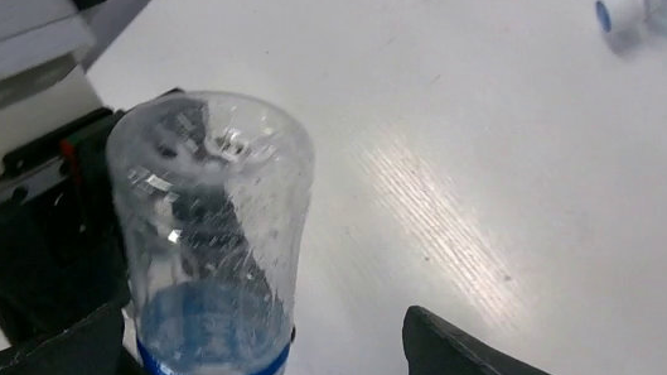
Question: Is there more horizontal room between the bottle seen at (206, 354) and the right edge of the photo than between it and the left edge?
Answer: yes

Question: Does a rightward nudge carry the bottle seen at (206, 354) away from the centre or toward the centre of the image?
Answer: toward the centre

